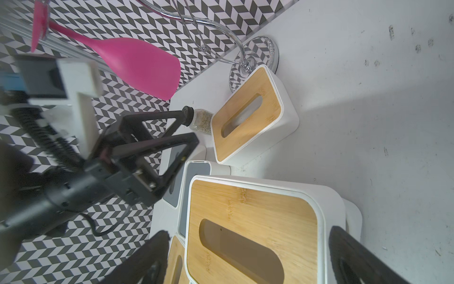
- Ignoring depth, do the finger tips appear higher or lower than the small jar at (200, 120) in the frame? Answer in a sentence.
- In the frame, the finger tips appear lower than the small jar at (200, 120).
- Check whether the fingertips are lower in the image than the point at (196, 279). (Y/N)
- N.
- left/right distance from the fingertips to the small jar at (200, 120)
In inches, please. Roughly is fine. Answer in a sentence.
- Lining my fingers up with the small jar at (200, 120) takes a sideways move of 4 in left.
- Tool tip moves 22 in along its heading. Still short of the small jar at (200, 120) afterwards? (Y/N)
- N
